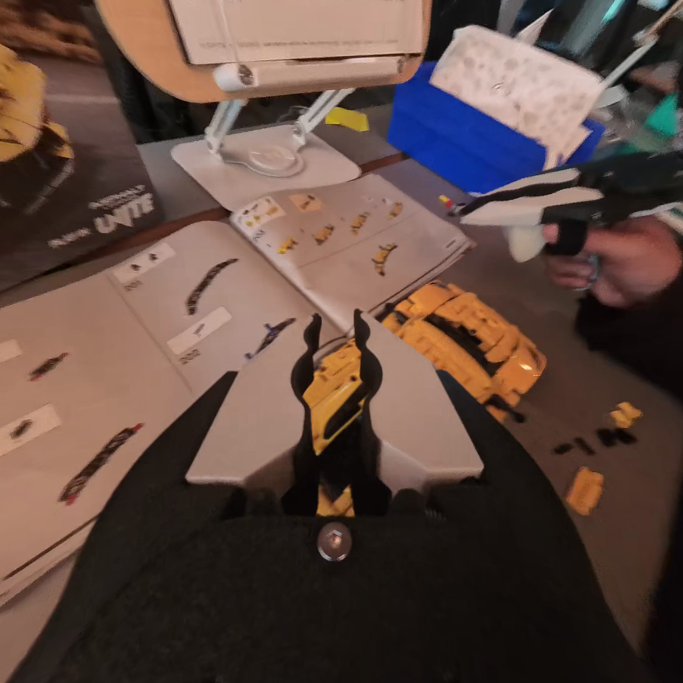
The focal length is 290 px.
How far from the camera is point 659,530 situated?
0.752ft

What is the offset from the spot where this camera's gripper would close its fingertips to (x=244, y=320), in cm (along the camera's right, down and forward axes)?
(-8.4, -0.4, 9.4)

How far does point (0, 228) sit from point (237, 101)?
224mm

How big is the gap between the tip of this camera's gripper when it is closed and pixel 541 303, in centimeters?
32.2

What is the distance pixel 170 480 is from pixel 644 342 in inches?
15.94

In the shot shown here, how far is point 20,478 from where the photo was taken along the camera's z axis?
17.2 cm

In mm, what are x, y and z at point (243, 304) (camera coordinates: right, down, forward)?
(-87, -33, 253)

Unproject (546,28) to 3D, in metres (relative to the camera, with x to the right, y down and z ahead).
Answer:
(3.358, -5.109, 4.685)

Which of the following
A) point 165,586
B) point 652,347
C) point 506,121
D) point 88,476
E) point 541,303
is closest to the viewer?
point 165,586

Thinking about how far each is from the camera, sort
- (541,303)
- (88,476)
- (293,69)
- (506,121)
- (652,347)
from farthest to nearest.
(506,121) > (541,303) > (652,347) > (293,69) > (88,476)

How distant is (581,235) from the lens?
0.797 ft

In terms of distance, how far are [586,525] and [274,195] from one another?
1.384 ft

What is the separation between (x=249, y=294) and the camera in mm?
257

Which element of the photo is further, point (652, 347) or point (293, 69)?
point (652, 347)

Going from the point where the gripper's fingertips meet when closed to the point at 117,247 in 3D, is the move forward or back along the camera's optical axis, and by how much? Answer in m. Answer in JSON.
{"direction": "forward", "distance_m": 0.129}

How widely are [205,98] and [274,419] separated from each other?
0.28 m

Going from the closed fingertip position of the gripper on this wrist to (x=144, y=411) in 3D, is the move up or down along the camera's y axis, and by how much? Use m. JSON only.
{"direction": "down", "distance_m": 0.064}

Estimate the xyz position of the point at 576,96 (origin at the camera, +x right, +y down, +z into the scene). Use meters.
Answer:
(0.361, -0.376, 0.440)

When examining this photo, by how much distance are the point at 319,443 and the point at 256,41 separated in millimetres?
313

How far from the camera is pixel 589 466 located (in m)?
0.25

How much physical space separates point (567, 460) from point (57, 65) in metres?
0.48

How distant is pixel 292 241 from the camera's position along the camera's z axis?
30.1cm

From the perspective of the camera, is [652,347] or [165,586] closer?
[165,586]

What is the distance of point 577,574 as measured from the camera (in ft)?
0.16

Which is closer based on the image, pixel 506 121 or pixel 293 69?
pixel 293 69

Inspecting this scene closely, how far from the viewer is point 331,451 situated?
170 millimetres

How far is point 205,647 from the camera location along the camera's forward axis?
0.04 m
